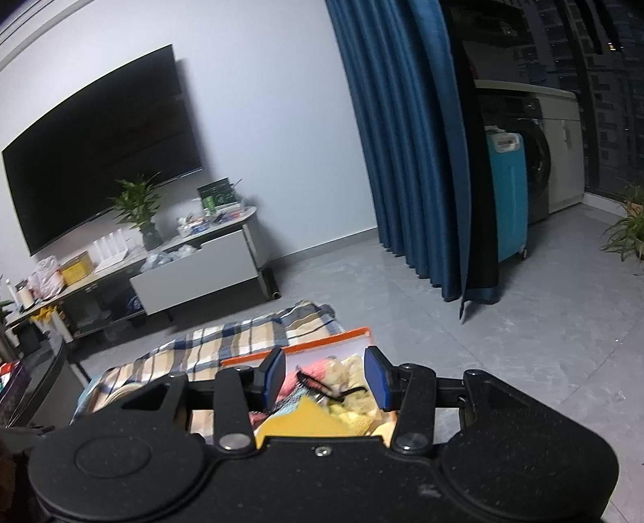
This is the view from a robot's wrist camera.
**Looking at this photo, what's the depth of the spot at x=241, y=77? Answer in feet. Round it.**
4

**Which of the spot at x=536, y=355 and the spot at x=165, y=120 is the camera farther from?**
spot at x=165, y=120

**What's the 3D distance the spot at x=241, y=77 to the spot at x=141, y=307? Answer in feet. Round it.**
4

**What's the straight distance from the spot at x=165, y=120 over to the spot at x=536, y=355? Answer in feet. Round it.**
6

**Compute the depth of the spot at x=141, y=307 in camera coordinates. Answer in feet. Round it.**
4

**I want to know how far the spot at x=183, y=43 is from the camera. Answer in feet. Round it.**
4

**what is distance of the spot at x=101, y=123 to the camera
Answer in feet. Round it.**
4

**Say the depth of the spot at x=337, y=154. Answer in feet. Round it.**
5

